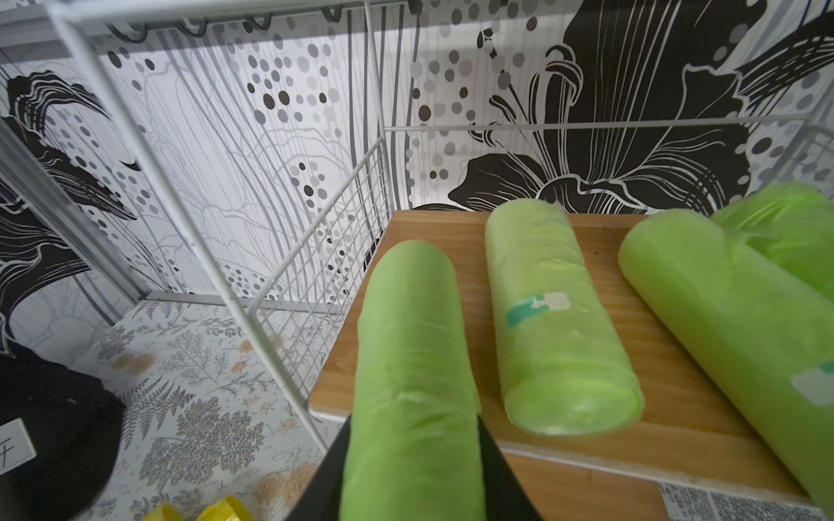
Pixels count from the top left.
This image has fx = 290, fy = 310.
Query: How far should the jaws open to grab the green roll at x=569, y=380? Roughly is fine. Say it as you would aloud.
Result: Five centimetres.
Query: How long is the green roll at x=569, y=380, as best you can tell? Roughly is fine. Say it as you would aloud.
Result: Thirteen centimetres.
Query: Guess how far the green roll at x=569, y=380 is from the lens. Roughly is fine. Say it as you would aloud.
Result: Eleven centimetres.
